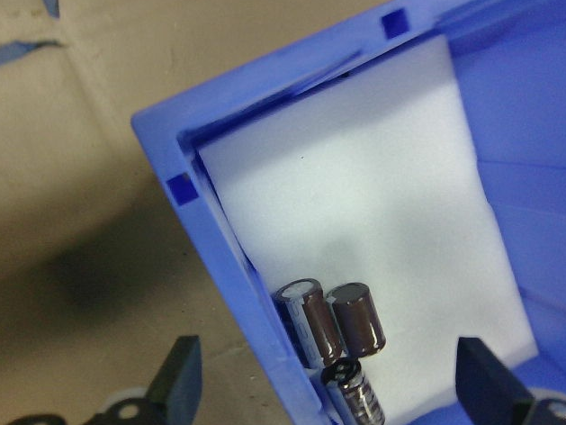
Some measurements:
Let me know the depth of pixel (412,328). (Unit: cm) 33.0
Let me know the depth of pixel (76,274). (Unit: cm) 28.6
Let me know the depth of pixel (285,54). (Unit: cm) 15.4
